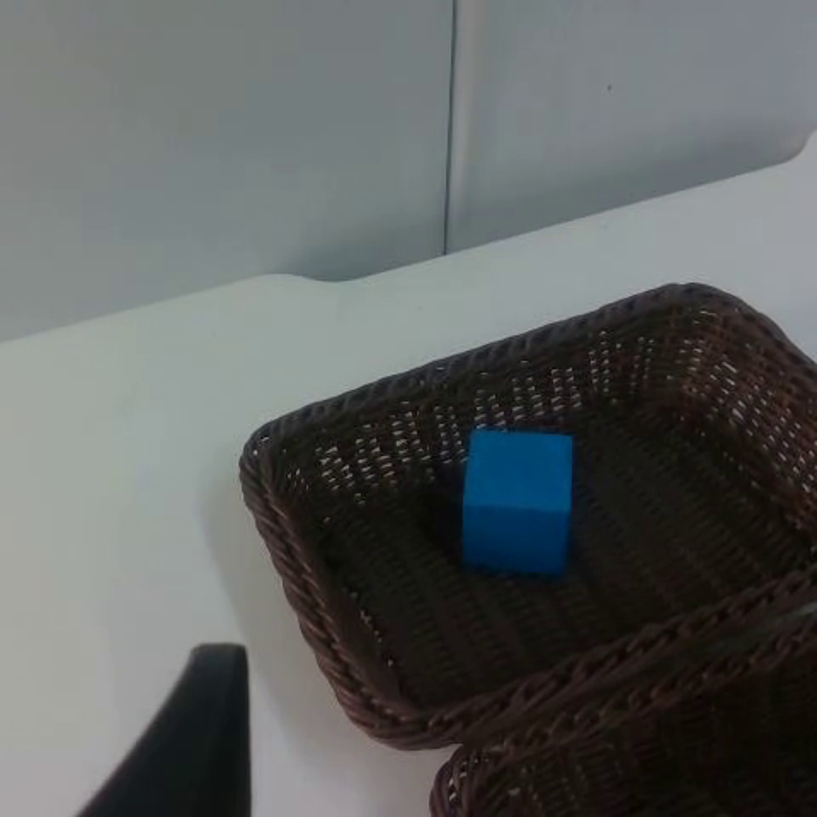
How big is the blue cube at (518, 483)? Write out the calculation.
True size ≈ 6.8 cm
Edge pixels: (513, 570), (521, 432)
Size in the image = √((521 - 513)² + (570 - 432)²) = 138 px
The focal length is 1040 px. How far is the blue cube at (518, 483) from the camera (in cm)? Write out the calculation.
Depth = focal length × true size / size in the image = 1040 × 6.8 / 138 = 51.2 cm
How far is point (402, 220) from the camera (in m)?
0.723
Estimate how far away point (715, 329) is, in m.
0.566
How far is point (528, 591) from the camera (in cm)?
51.8
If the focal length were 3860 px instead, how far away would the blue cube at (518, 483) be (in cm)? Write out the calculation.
Depth = focal length × true size / size in the image = 3860 × 6.8 / 138 = 190.2 cm
